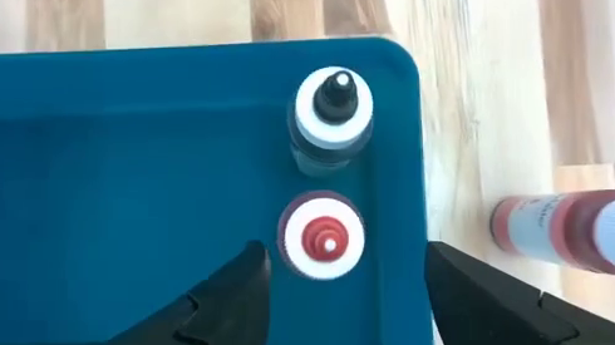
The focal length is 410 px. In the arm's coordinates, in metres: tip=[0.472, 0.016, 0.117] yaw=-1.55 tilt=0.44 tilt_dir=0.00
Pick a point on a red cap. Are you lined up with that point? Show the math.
Red cap: pixel (324, 237)
Where the gripper would land: (342, 249)
Offset right in the picture ≈ -0.006 m
Offset up in the picture ≈ 0.004 m
Picture right, in the arm's axes = (cos(yaw), sin(yaw)) = (cos(-1.55), sin(-1.55)) = (0.021, -1.000)
Picture up, in the arm's axes = (-sin(yaw), cos(yaw)) = (1.000, 0.021)
Move = offset right × picture right + offset up × picture up = -0.006 × (0.021, -1.000) + 0.004 × (1.000, 0.021) = (0.004, 0.006) m
Target = tip + move = (0.472, 0.016) + (0.004, 0.006) = (0.476, 0.022) m
Length of the move = √(0.004² + 0.006²) = 0.007 m
Lined up (within 0.02 m)? 0.007 < 0.02, so yes
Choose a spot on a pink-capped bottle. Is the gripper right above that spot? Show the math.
Pink-capped bottle: pixel (591, 233)
Where the gripper would land: (342, 249)
Offset right in the picture ≈ 0.100 m
Offset up in the picture ≈ 0.005 m
Picture right, in the arm's axes = (cos(yaw), sin(yaw)) = (cos(-1.55), sin(-1.55)) = (0.021, -1.000)
Picture up, in the arm's axes = (-sin(yaw), cos(yaw)) = (1.000, 0.021)
Move = offset right × picture right + offset up × picture up = 0.100 × (0.021, -1.000) + 0.005 × (1.000, 0.021) = (0.007, -0.100) m
Target = tip + move = (0.472, 0.016) + (0.007, -0.100) = (0.479, -0.084) m
Length of the move = √(0.007² + (-0.100)²) = 0.100 m
Lined up (within 0.02 m)? 0.100 ≥ 0.02, so no
